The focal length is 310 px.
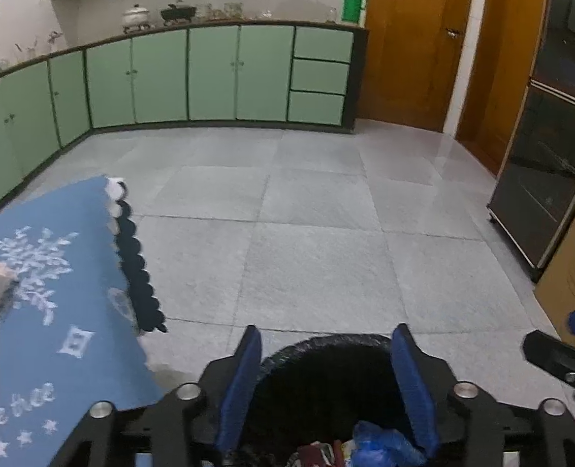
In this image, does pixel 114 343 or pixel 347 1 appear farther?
pixel 347 1

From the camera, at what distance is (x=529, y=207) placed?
3.140 ft

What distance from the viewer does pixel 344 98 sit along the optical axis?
6.313 feet

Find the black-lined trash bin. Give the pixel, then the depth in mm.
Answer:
(311, 382), 432 mm

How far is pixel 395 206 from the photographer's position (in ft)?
4.359

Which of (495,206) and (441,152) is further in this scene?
(441,152)

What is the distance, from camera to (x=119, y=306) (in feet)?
0.712

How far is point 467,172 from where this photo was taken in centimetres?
177.0

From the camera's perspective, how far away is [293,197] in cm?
134.3

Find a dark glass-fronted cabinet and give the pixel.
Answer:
(565,133)

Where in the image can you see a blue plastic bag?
[382, 451]

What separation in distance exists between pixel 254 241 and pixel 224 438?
1030mm

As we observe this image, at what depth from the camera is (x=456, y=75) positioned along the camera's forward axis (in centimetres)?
215.5

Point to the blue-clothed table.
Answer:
(47, 352)

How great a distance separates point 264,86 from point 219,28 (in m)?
0.522

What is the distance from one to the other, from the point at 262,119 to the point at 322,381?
1.924 metres

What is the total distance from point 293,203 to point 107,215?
3.337 feet

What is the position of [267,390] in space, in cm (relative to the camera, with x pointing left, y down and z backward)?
(3.2, 21.1, -38.5)

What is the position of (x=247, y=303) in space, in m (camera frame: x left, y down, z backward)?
(0.116, 0.196, -0.859)

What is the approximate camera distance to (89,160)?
168.3 cm

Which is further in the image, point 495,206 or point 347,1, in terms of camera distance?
point 347,1
